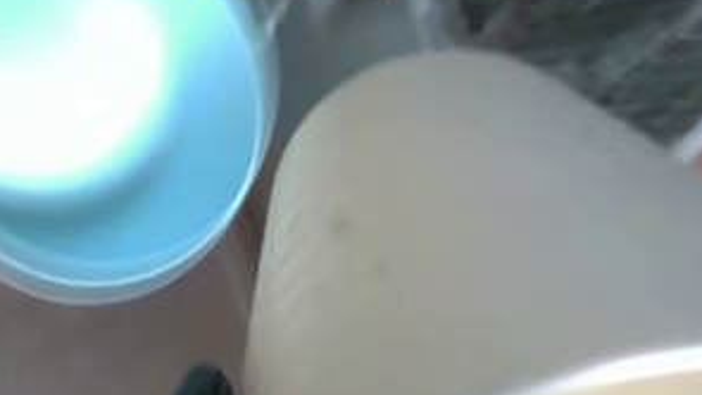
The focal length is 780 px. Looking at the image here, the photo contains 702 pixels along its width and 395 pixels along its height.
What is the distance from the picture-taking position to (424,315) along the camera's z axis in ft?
0.242

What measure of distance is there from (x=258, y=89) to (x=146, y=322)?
0.099 m

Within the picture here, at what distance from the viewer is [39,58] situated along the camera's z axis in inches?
9.93

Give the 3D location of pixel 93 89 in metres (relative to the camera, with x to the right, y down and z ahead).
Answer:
(-0.093, -0.039, 0.268)

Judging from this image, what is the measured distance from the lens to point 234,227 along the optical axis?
0.314 meters

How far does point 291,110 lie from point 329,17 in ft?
0.145

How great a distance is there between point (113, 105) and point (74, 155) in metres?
0.023

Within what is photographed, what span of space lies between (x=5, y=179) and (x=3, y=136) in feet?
0.048

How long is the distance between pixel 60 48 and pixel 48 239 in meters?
0.070

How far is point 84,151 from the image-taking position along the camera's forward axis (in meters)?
0.267

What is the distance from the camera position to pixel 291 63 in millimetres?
295

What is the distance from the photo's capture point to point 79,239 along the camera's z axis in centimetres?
24.1

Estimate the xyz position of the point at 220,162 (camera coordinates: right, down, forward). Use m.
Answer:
(-0.045, -0.012, 0.261)

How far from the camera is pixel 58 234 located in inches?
9.46

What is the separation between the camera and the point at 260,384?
0.267 feet

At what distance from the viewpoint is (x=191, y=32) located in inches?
10.39

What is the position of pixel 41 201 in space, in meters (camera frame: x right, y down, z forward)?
(-0.106, 0.002, 0.253)
